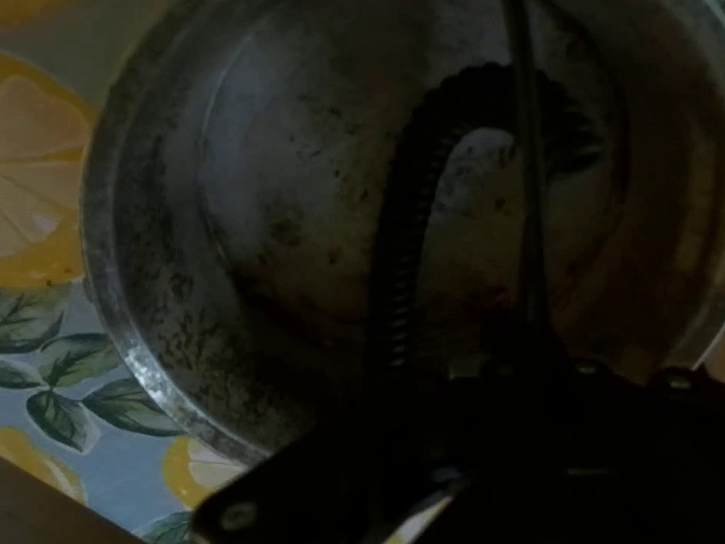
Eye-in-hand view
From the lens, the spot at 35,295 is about 203 mm away.
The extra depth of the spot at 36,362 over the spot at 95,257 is 89 mm.
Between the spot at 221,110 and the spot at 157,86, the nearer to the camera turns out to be the spot at 157,86.
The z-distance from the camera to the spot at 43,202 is 184 mm.
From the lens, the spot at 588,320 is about 192 mm away.
